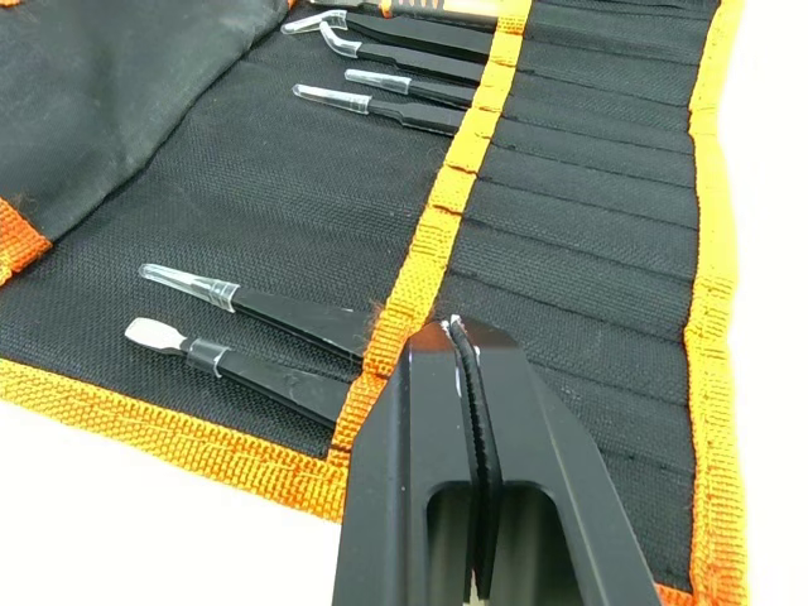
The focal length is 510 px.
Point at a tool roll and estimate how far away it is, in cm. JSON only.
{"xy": [568, 224], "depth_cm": 11.4}
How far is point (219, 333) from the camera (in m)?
0.10
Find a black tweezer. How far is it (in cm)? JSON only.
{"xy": [422, 116], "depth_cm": 13.3}
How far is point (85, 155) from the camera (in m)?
0.12
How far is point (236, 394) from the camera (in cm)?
9.4
